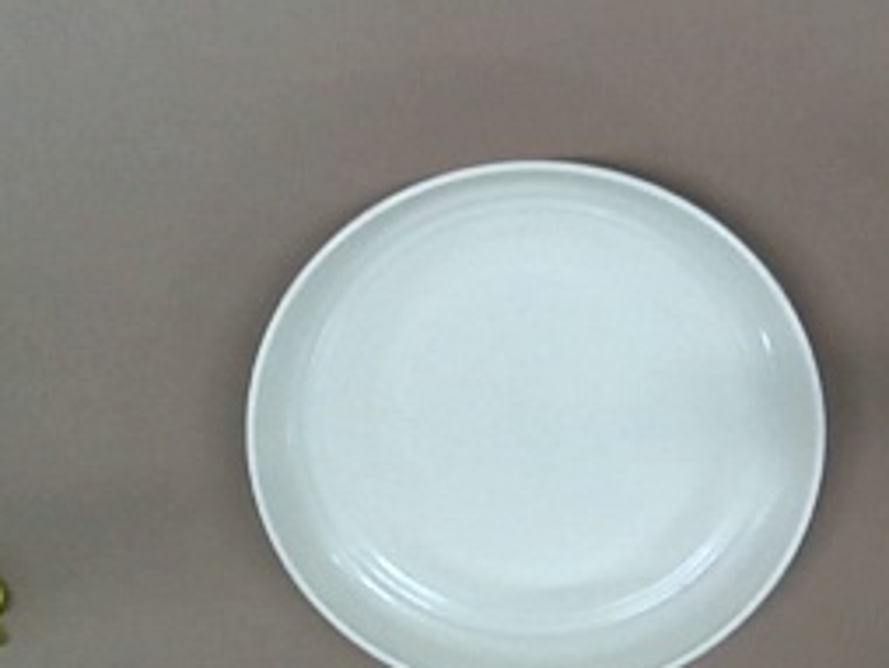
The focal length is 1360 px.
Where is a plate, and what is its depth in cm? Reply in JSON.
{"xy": [540, 407], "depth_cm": 48.3}
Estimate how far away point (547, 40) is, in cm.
45.3
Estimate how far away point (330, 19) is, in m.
0.45
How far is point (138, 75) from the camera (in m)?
0.45
